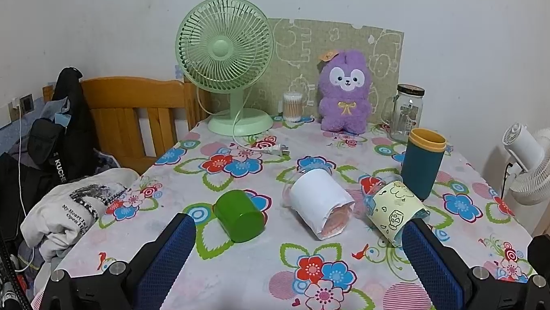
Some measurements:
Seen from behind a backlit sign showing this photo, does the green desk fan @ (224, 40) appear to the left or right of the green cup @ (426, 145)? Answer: Right
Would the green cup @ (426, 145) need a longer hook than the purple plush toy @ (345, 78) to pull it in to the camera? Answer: No
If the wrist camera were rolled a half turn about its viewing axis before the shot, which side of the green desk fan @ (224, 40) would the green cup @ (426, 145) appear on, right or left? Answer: Left
